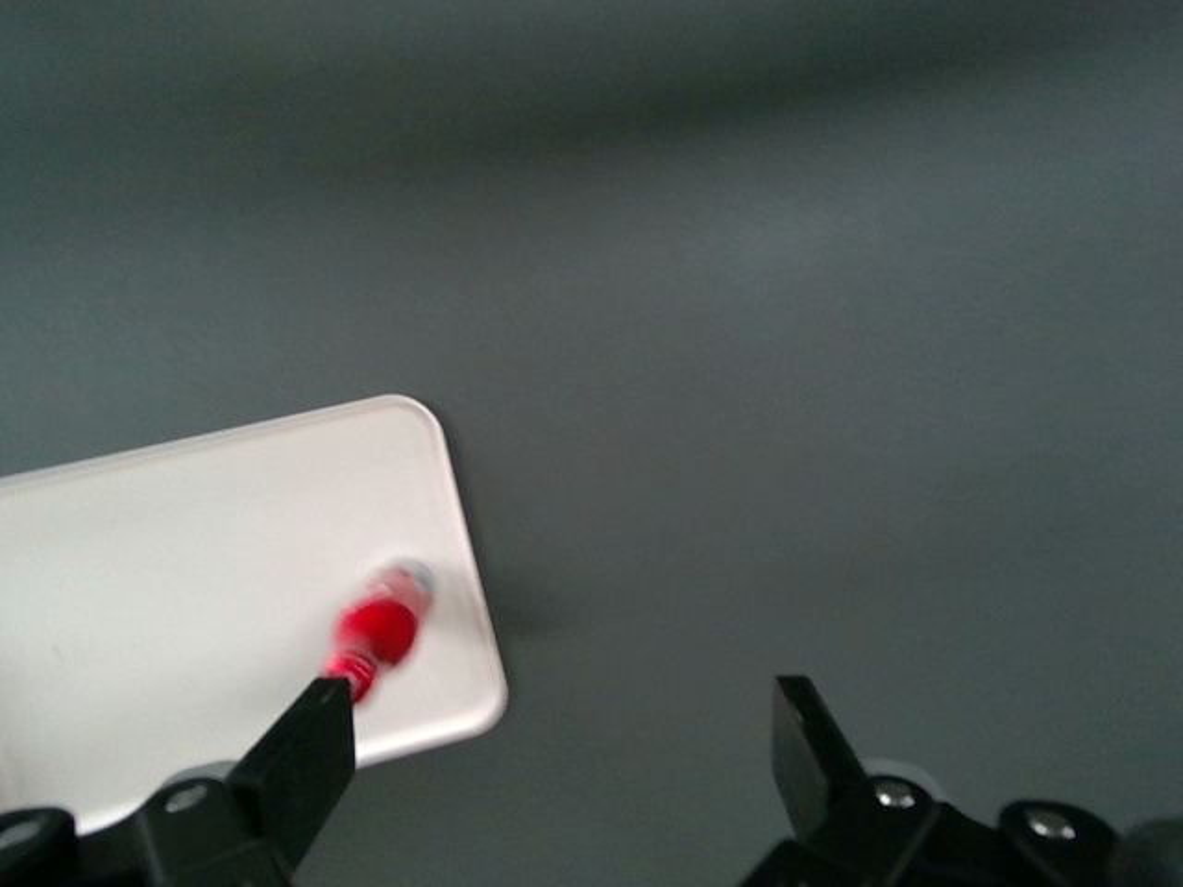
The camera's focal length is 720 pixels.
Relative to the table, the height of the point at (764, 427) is zero centimetres.
